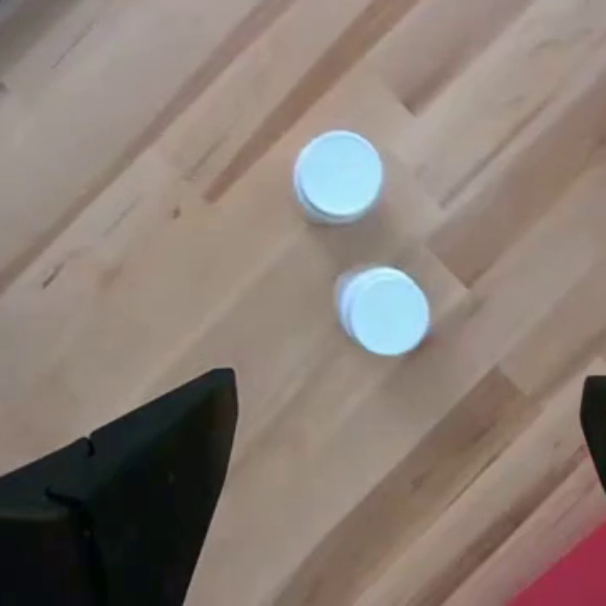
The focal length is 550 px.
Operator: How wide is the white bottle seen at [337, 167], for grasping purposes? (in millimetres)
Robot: 38
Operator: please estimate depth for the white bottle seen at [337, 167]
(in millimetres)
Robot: 231
